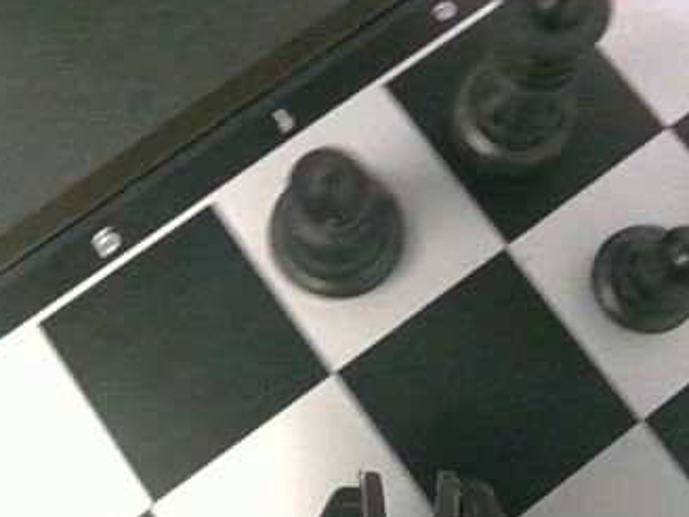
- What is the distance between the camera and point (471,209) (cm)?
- 12.2 cm
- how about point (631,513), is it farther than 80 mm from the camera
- yes
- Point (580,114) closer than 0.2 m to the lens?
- yes
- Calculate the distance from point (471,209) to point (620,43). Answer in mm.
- 36 mm
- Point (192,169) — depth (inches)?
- 5.0 in
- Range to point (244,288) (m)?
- 0.121 m
